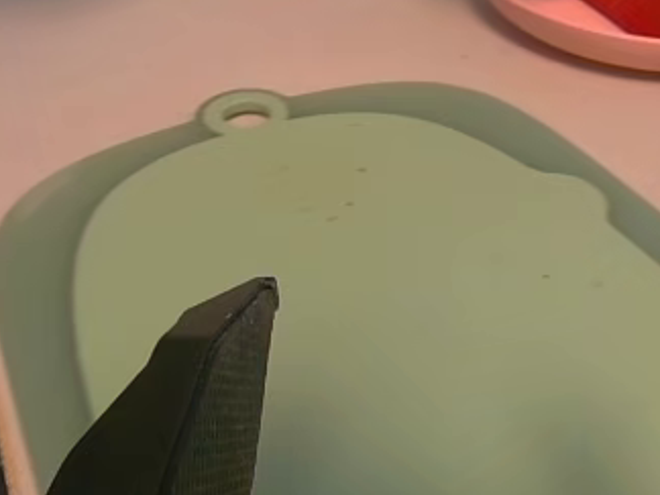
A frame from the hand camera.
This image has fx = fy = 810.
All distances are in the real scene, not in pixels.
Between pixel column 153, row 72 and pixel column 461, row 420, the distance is 23.8cm.
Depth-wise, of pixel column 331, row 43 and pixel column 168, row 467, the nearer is pixel column 168, row 467.
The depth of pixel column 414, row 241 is 28.6cm.
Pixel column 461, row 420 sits 22.5cm from the camera.
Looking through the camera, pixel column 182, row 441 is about 9.0cm away.
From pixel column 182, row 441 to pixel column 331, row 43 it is 34.3cm.
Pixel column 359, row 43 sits 40.9cm from the camera.
